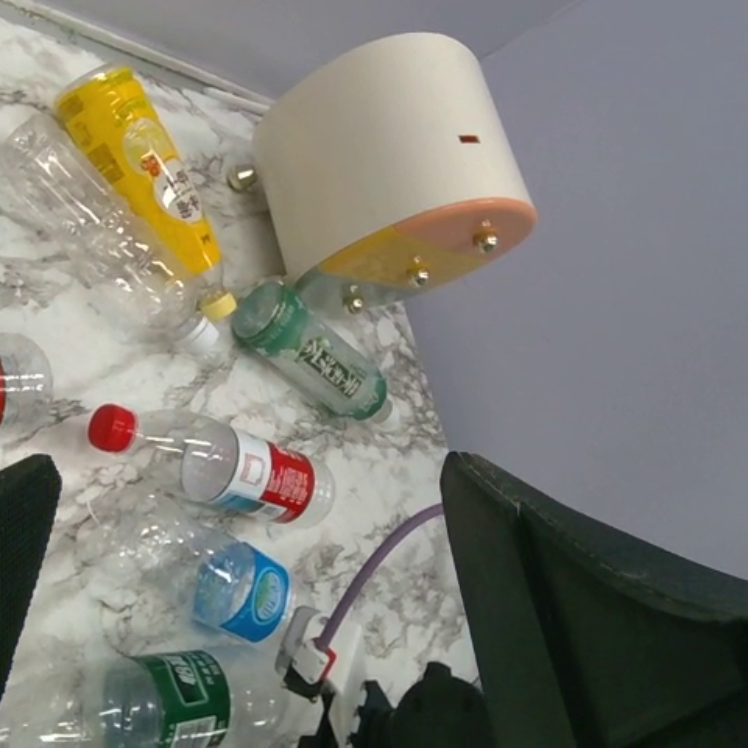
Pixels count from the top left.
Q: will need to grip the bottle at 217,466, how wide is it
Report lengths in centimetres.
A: ~6.3 centimetres
